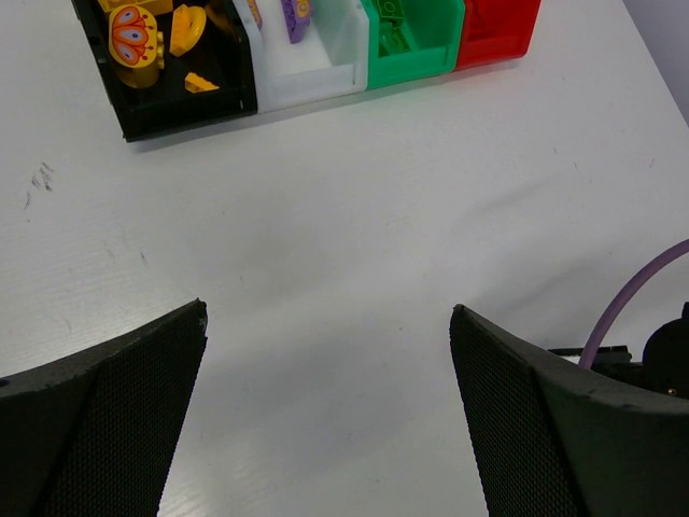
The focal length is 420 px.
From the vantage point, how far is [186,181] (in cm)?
39.0

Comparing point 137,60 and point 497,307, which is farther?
point 497,307

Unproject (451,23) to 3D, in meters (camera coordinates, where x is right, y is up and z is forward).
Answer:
(0.118, 0.259, 0.455)

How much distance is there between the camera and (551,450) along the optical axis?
76 mm

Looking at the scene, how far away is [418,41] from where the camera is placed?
50.6cm

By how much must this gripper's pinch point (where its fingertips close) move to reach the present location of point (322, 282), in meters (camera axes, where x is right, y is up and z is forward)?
(-0.014, -0.003, 0.260)

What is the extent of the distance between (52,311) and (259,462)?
210 mm

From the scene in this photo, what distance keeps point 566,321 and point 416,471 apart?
25.2 cm

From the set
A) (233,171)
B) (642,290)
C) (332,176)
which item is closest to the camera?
(233,171)

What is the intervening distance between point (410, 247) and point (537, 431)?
1.225 ft

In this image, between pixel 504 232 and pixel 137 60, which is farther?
pixel 504 232

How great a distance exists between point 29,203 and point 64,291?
0.080 metres

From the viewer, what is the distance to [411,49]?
505 millimetres

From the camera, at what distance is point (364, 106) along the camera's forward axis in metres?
0.471

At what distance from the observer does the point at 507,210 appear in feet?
1.648

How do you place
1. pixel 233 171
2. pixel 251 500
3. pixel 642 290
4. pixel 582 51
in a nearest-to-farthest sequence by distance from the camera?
1. pixel 251 500
2. pixel 233 171
3. pixel 642 290
4. pixel 582 51

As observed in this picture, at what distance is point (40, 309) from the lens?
331mm

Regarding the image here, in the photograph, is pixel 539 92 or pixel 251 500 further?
pixel 539 92

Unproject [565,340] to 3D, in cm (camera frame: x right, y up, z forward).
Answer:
(26.0, -9.3, 48.7)

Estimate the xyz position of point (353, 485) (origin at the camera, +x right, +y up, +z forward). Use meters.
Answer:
(0.010, -0.202, 0.378)

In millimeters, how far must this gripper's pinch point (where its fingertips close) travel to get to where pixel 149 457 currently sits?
69

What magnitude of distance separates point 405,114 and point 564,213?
9.44 inches

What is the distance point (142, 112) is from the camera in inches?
13.70

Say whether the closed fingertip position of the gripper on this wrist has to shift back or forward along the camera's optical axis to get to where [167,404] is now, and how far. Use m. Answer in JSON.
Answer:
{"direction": "back", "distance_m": 0.032}

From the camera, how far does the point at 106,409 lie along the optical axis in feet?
0.288

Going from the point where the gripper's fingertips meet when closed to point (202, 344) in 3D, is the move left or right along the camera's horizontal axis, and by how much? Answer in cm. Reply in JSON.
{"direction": "left", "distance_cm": 4.4}

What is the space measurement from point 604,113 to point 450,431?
499mm
